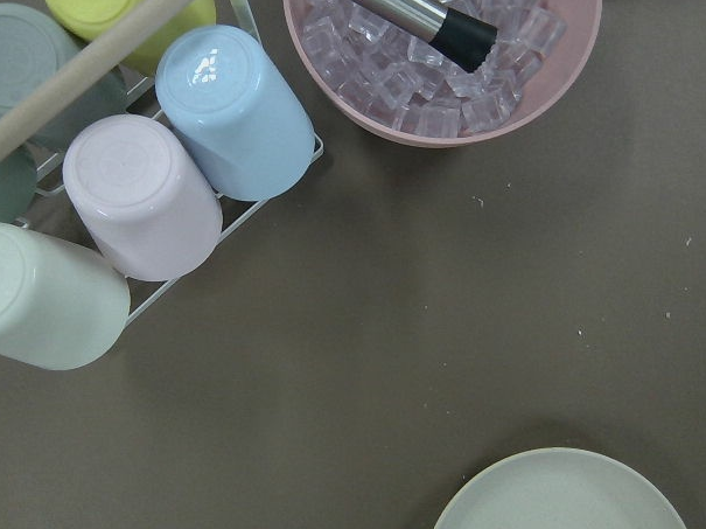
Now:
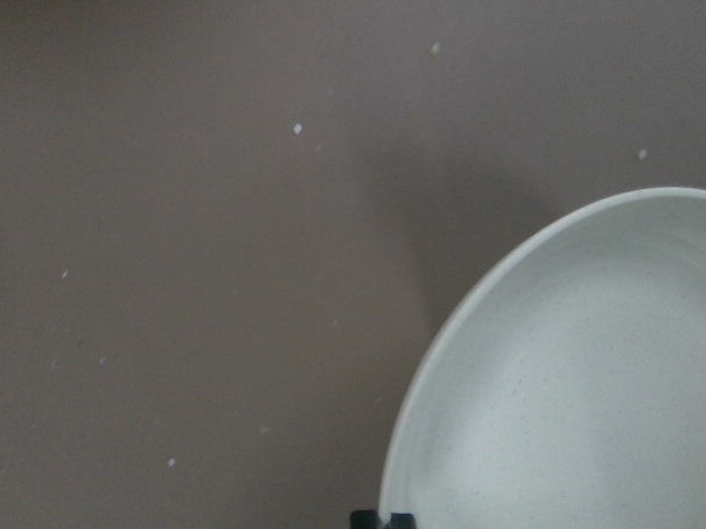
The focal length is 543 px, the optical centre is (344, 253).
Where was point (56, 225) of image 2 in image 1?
[458, 335]
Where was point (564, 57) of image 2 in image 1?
out of view
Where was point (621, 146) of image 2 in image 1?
out of view
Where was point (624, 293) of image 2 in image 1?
out of view
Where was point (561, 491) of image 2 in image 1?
out of view
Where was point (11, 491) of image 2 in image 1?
[392, 457]
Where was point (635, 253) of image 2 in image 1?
out of view
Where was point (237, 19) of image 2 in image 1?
[581, 258]
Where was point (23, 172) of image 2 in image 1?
[452, 303]
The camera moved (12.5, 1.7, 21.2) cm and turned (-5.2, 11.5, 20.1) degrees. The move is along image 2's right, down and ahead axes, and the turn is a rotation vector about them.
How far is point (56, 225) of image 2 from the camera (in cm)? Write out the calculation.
Same point in image 1: (458, 335)
Lens distortion: small
With the camera's turn undone = (458, 335) rotated by (5.2, -11.5, -20.1) degrees = (361, 261)
Shift in x = 361 - 56 = 305 px
Pixels from centre = 361 - 344 = 17 px
Depth = (focal length * move right - pixels from centre * move ahead) / shift = (543 * 12.5 - 17 * 21.2) / 305 = (6787.5 - 360.4) / 305 = 6427.1 / 305 = 21.1 cm
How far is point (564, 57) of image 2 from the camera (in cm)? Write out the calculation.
Same point in image 1: out of view, so can't triangulate
Depth by eye ~ 26.0 cm
